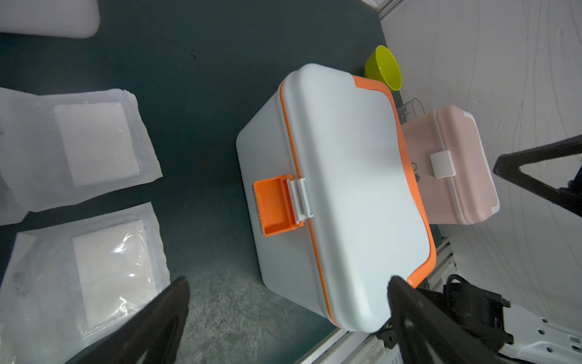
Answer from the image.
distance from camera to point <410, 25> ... 635 millimeters
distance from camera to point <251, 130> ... 239 millimeters
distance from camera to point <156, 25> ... 255 millimeters
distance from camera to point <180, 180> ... 235 millimeters
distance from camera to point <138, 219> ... 204 millimeters
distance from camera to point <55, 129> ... 183 millimeters
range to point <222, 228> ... 251 millimeters
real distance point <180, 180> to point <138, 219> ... 54 millimeters
